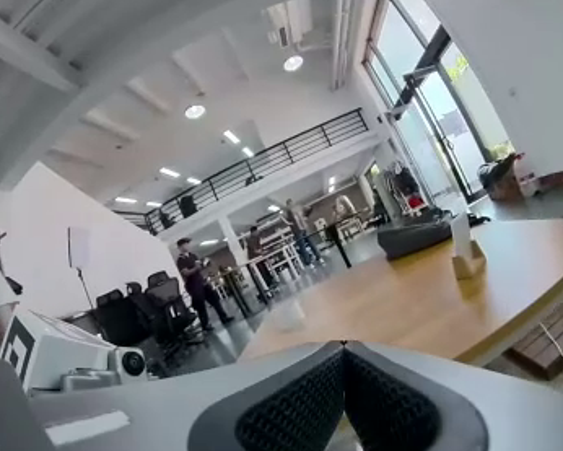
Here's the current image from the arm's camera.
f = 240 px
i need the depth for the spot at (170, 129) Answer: About 6.44 metres
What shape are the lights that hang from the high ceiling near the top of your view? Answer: Round
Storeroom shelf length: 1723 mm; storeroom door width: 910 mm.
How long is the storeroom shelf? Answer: 1723 mm
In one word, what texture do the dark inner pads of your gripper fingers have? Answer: Textured
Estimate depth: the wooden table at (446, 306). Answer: About 0.40 metres
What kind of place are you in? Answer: A large indoor workspace with a balcony
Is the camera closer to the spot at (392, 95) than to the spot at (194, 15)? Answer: Nope
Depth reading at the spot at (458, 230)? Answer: About 0.46 metres
